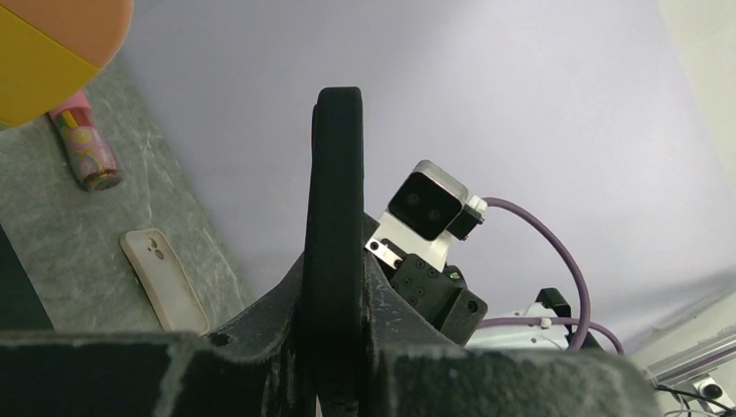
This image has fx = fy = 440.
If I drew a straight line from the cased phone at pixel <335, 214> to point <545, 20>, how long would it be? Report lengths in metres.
0.795
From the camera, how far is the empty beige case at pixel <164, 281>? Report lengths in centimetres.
54.2
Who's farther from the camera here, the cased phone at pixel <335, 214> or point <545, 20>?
point <545, 20>
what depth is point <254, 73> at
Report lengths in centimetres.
77.5
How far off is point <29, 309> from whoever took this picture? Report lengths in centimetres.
34.7
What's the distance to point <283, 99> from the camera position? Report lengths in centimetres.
77.7
